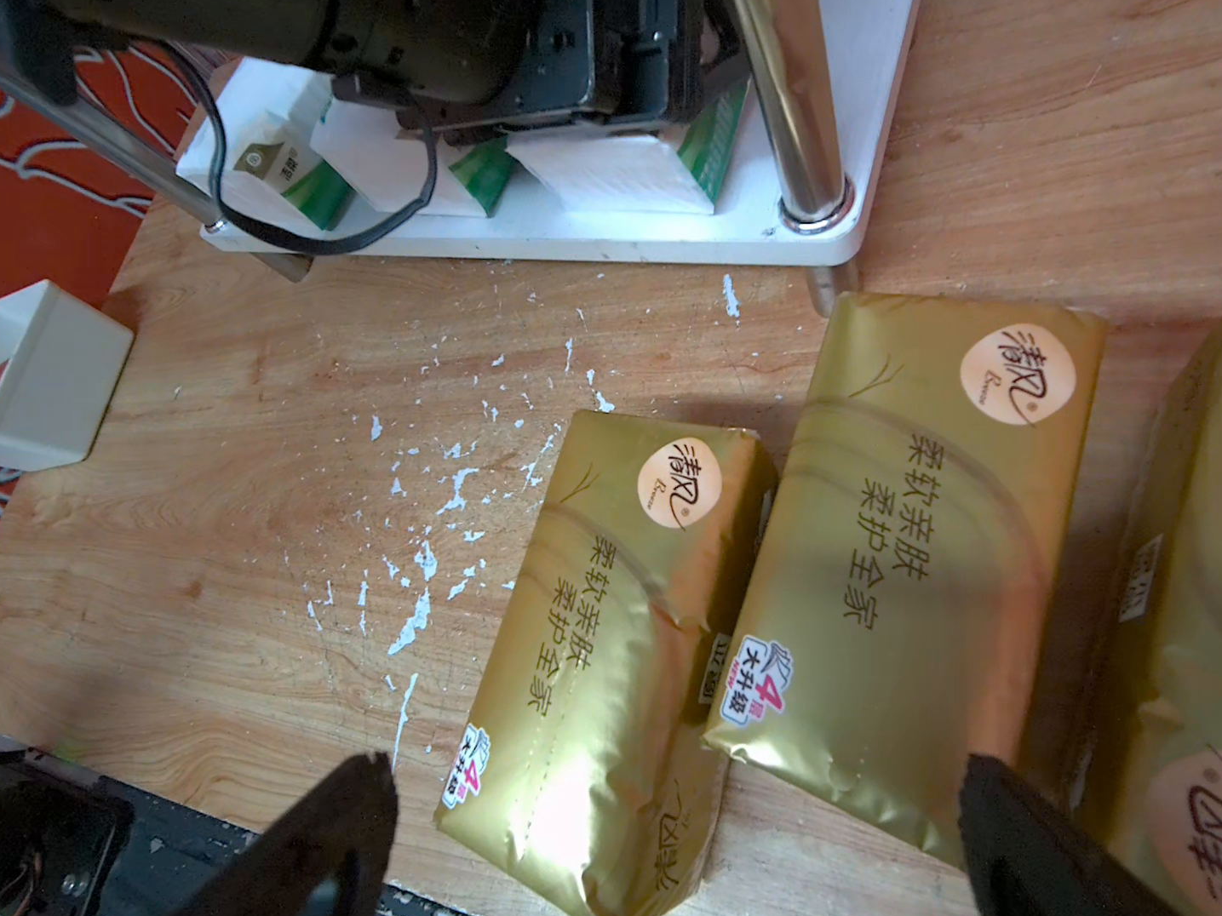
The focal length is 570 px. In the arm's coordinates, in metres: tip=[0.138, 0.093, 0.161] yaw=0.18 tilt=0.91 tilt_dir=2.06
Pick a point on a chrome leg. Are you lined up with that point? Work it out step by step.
Chrome leg: pixel (795, 128)
Where the gripper would land, going straight down: (787, 762)
Offset right in the image ≈ 0.021 m
Offset up in the image ≈ 0.184 m
Image right, in the arm's axes = (cos(yaw), sin(yaw)) = (cos(0.18), sin(0.18)) = (0.984, 0.179)
Image up, in the arm's axes = (-sin(yaw), cos(yaw)) = (-0.179, 0.984)
Move = offset right · image right + offset up · image up = 0.021 · (0.984, 0.179) + 0.184 · (-0.179, 0.984) = (-0.012, 0.185) m
New position = tip + move = (0.138, 0.093) + (-0.012, 0.185) = (0.126, 0.278) m
Distance to move = √((-0.012)² + 0.185²) = 0.185 m
Lined up (within 0.02 m)? 0.185 ≥ 0.02, so no
